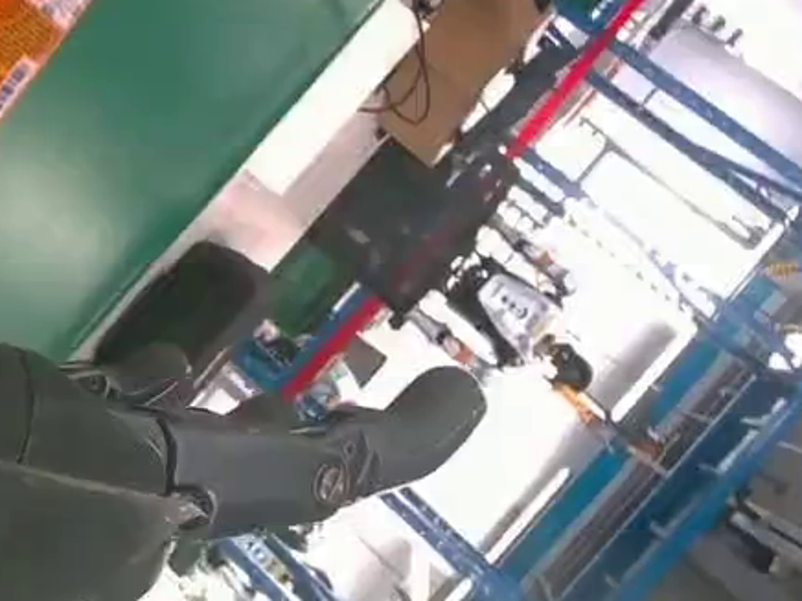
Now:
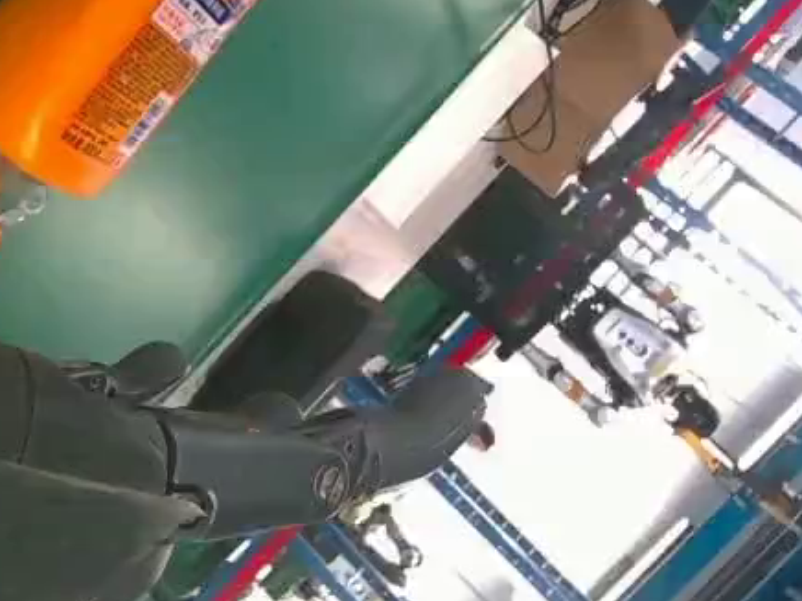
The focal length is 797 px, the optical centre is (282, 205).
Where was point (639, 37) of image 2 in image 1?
[503, 12]
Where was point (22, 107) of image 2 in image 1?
out of view
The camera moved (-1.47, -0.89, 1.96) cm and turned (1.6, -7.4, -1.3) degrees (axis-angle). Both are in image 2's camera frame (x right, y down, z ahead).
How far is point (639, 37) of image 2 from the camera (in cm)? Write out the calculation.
In image 1: (503, 12)
Lens distortion: small
Corrected for the turn = (503, 12) rotated by (-1.6, 7.4, 1.3) degrees = (621, 34)
Parallax in x = 621 - 639 = -18 px
Pixels from centre = 621 - 282 = 339 px
Depth = (focal length * move right - pixels from centre * move ahead) / parallax = (797 * (-1.47) - 339 * 1.96) / (-18) = (-1171.59 - 664.44) / (-18) = -1836.03 / (-18) = 102.0 cm
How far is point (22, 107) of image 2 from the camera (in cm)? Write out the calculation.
In image 1: out of view, so can't triangulate
Depth: about 31.5 cm
